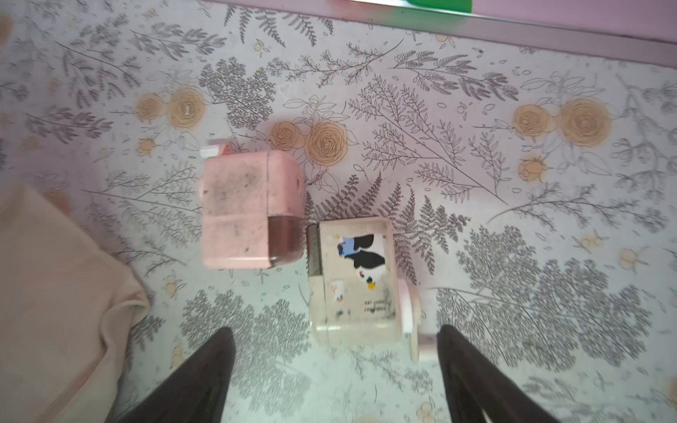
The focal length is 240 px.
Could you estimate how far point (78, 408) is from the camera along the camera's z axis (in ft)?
0.567

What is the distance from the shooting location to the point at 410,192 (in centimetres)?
20.8

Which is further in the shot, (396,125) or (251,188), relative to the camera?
(396,125)

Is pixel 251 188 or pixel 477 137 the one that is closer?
pixel 251 188

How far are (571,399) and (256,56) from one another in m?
0.383

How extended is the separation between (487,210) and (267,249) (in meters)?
0.180

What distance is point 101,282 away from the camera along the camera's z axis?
0.208 metres

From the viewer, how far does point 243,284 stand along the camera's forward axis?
0.709ft

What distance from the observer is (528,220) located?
196 mm

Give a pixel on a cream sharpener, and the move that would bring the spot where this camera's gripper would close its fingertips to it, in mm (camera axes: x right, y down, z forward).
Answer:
(351, 282), offset (11, -4, 65)

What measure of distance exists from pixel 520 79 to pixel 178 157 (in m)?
0.324

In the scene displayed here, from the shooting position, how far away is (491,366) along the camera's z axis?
0.073 metres

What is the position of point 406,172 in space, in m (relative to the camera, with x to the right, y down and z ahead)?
(0.063, -0.029, 0.210)

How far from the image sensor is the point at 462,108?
0.210 metres

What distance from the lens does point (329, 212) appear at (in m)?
0.214

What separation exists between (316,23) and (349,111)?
0.300 ft

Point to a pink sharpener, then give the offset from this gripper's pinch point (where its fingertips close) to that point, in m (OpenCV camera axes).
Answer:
(249, 212), offset (-0.059, -0.048, 0.068)

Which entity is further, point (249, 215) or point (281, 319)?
point (281, 319)

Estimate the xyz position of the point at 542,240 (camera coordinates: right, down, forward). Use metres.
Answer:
(0.170, 0.025, 0.193)
